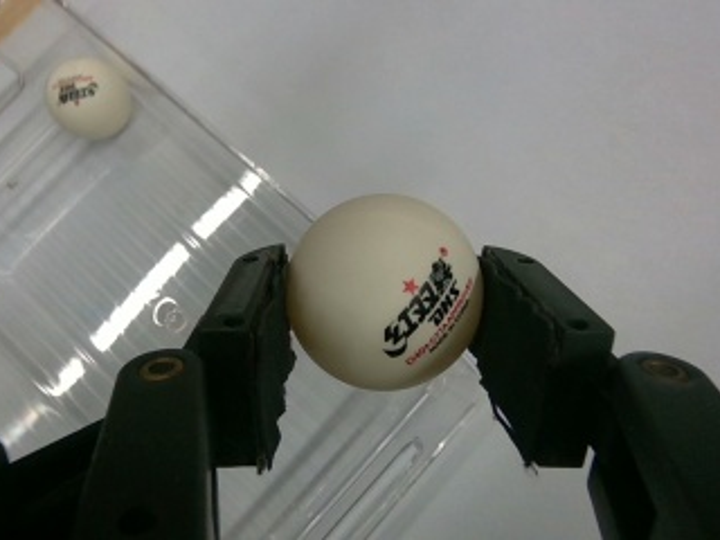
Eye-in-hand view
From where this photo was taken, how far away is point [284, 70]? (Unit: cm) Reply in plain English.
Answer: Point [284, 70] appears at a camera distance of 27.2 cm.
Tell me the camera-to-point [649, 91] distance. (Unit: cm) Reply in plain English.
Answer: Relative to the camera, point [649, 91] sits at a depth of 27.7 cm.
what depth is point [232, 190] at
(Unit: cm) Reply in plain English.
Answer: The distance between the lens and point [232, 190] is 26.4 cm.
